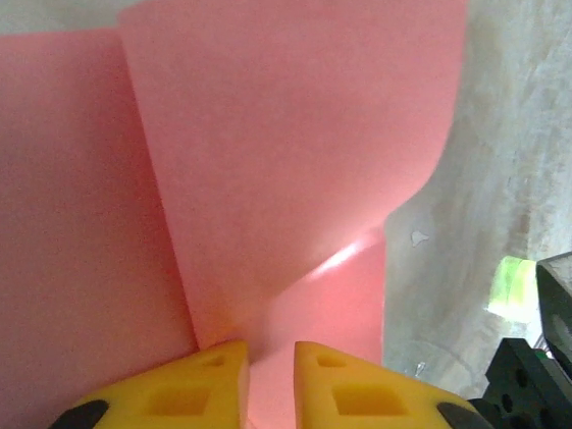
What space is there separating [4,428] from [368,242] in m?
0.10

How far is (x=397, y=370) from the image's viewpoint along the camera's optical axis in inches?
6.75

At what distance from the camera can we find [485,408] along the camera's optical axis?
0.467ft

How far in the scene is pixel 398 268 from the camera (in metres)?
0.15

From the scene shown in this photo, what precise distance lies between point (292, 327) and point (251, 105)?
0.189 feet

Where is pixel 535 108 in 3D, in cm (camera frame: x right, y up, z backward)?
(15.1, 6.4, -24.7)

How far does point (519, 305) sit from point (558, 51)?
0.18 metres

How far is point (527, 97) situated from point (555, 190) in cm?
15.6

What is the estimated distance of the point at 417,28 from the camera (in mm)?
121

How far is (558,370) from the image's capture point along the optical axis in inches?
5.99

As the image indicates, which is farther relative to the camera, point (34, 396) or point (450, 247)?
point (450, 247)

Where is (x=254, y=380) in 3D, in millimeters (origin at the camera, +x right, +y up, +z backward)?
(-8, -41, -99)

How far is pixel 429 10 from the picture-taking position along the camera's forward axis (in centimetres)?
12.5

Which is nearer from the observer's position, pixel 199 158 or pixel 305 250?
pixel 199 158

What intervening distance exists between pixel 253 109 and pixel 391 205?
70mm

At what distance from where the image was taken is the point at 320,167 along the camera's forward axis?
99 mm

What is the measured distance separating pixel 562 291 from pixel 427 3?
92 millimetres

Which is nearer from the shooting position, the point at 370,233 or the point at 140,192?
the point at 140,192

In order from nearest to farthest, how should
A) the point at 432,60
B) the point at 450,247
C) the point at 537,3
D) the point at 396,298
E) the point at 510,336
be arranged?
1. the point at 432,60
2. the point at 396,298
3. the point at 450,247
4. the point at 537,3
5. the point at 510,336

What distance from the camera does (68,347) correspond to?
65 millimetres

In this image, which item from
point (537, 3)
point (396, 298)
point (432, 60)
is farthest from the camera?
point (537, 3)

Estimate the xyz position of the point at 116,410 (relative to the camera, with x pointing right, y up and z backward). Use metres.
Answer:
(-0.026, -0.031, -0.061)

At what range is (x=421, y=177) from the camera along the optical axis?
0.15m
